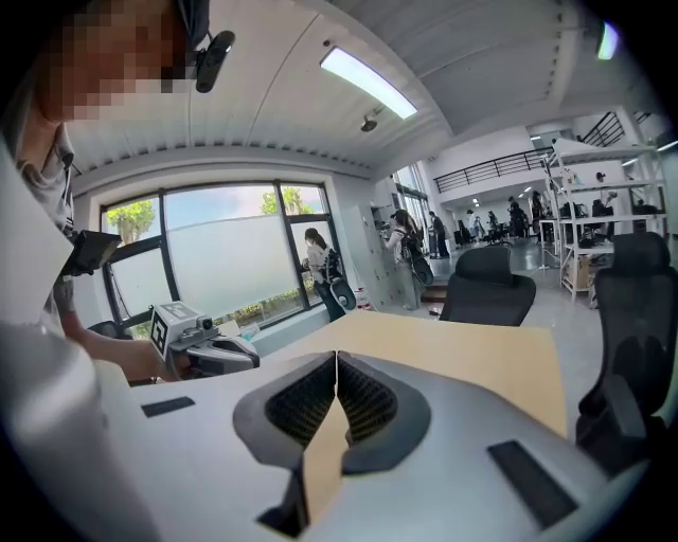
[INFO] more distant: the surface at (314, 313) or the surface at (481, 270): the surface at (314, 313)
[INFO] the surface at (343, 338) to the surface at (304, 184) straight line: 273 cm
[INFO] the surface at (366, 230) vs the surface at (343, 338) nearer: the surface at (343, 338)
